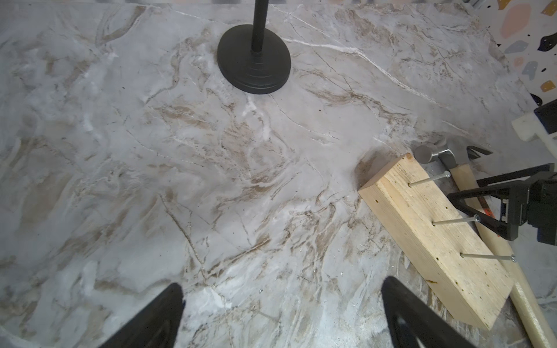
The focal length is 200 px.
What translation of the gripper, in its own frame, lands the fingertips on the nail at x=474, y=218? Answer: right: 23.2 cm, down: 5.0 cm, forward: 12.2 cm
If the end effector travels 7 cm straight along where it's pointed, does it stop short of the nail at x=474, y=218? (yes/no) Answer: yes
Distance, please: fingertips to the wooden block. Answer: 28.3 cm
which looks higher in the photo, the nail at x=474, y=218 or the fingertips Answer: the nail at x=474, y=218
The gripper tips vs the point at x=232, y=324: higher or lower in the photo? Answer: higher
